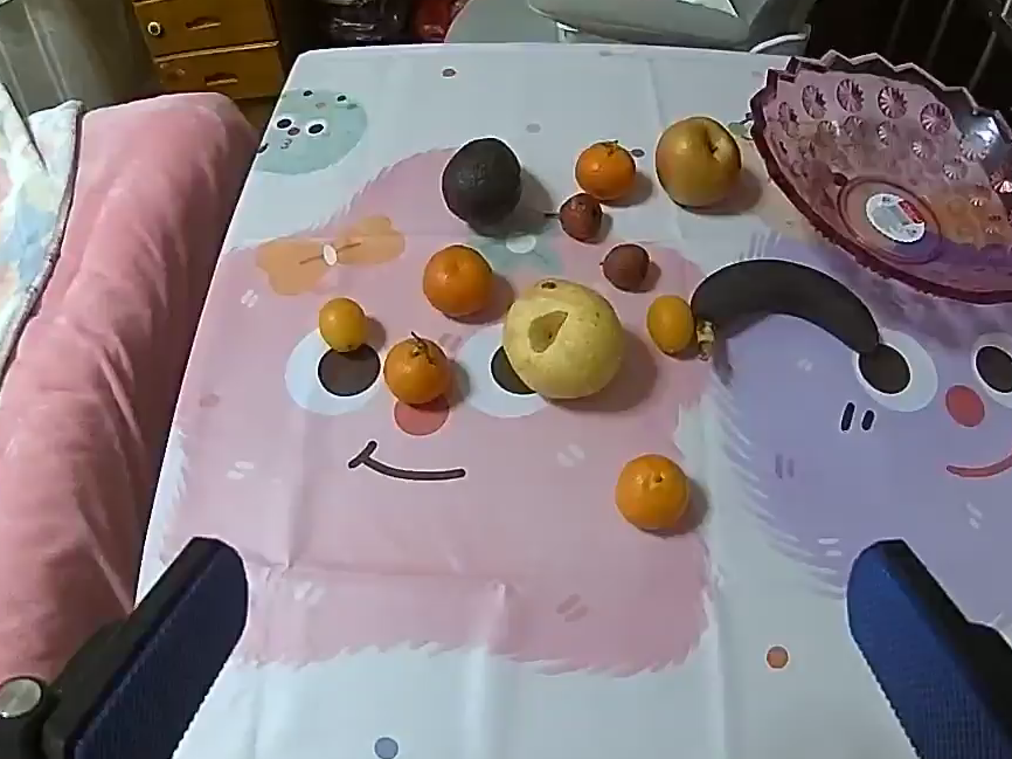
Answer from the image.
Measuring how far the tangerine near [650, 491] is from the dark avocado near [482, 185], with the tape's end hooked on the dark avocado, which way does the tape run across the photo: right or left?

right

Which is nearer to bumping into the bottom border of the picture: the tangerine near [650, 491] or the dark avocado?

the tangerine

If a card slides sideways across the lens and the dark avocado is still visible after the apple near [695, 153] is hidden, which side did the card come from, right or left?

right

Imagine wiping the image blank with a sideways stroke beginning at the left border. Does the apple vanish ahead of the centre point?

no

